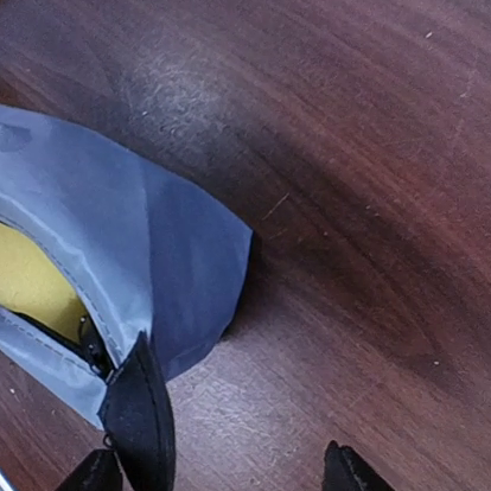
If the arm must stay on the far side of the grey pouch at (150, 250) from the yellow sponge at (7, 262), which side of the grey pouch at (150, 250) should it be on, left or right?
right
Would a gripper entering from the right border of the photo reach the grey pouch at (150, 250) sooner than one entering from the left border?
no
Suppose the yellow sponge at (7, 262) gets bumped rightward in the photo. Does that move it toward the centre?
yes
